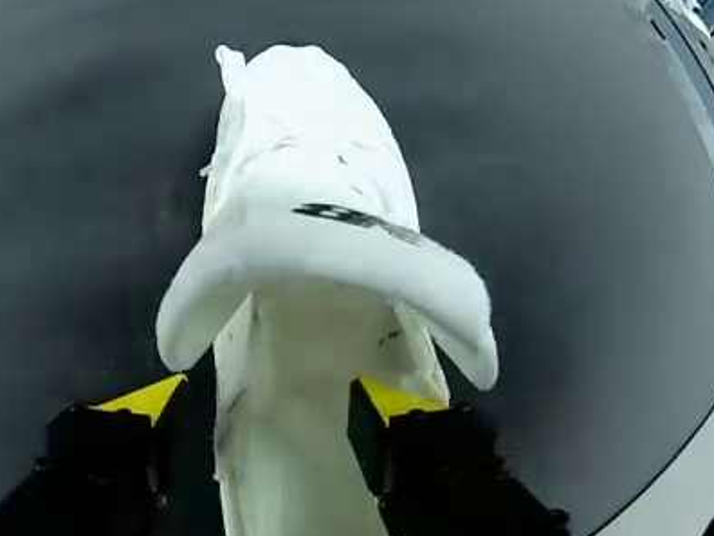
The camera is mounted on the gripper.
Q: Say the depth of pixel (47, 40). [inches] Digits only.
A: 7.6
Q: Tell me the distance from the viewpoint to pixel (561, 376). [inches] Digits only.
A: 9.1
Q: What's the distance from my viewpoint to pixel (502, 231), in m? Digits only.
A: 0.240
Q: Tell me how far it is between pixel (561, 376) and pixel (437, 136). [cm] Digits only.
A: 18.5
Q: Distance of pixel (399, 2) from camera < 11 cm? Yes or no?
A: No.
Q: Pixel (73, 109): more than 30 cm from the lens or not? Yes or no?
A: No.
